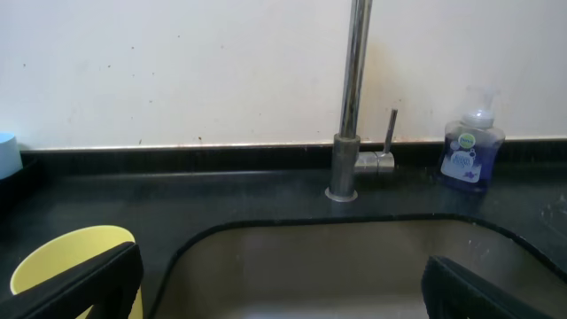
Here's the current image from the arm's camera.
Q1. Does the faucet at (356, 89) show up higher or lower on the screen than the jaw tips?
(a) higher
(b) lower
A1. (a) higher

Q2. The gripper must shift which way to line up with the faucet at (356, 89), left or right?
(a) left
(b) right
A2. (b) right

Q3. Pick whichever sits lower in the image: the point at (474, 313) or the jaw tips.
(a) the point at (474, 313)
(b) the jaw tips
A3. (a) the point at (474, 313)

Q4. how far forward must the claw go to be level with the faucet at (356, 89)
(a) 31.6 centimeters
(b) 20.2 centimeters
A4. (a) 31.6 centimeters

